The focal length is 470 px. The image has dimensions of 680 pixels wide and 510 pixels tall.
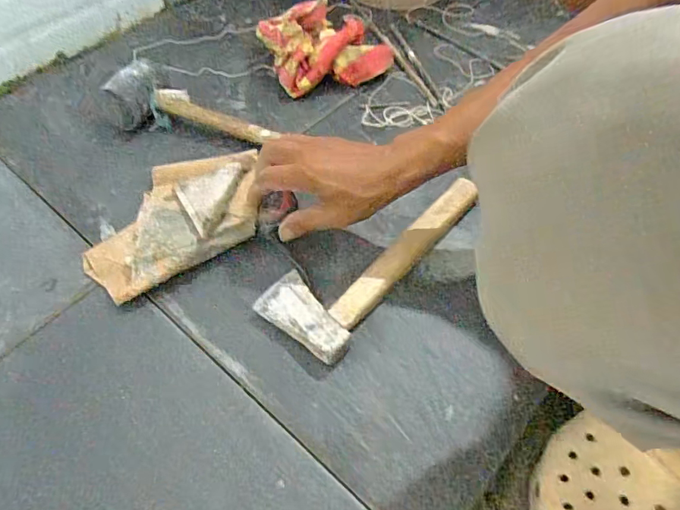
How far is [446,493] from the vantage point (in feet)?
1.18

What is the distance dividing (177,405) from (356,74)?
0.49m

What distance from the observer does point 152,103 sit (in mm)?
601

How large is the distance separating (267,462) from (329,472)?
0.164ft

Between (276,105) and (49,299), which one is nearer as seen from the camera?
(49,299)

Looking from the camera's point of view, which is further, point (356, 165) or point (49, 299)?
point (49, 299)

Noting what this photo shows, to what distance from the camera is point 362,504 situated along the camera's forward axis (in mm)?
356

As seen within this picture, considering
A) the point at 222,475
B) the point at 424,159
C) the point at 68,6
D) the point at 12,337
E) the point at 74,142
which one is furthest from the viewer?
the point at 68,6

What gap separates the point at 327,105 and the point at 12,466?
0.53 m

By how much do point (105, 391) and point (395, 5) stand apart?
0.81m

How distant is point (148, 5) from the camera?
0.86 metres

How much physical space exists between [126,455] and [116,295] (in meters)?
0.15

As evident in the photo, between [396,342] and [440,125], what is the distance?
197 millimetres

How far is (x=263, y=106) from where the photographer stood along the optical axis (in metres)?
0.65

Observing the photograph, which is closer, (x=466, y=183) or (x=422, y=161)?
(x=422, y=161)

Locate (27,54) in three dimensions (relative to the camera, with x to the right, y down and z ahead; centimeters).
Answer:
(-52.3, -33.4, 76.6)

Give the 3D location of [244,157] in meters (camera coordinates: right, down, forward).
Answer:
(-0.112, -0.114, 0.546)

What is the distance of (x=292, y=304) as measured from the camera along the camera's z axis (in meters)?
0.44

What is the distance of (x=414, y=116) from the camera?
24.72 inches

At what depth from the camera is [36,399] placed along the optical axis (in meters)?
0.41

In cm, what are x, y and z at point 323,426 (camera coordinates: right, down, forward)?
(-1.4, 14.3, 39.1)

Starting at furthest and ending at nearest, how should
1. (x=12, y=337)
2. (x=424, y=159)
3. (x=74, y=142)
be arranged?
(x=74, y=142)
(x=12, y=337)
(x=424, y=159)

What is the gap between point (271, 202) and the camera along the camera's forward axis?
0.49 metres
